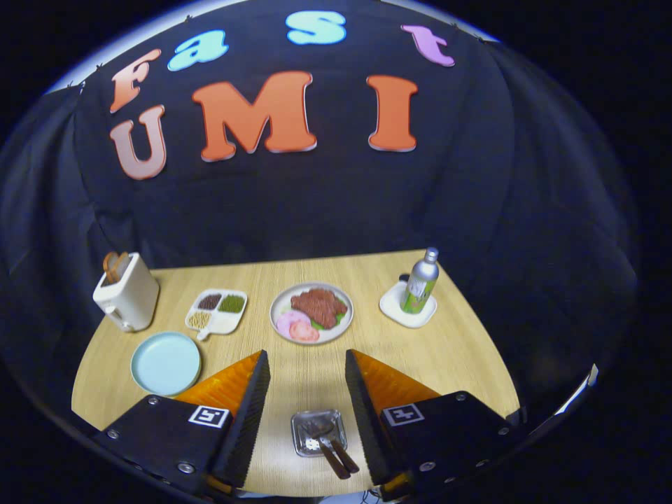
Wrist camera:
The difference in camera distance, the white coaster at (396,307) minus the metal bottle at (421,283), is 9.3 cm.
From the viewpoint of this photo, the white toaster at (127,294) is 39.1 cm away.
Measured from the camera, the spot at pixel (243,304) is 57.0 cm away.
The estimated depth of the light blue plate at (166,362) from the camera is 37.0 cm.
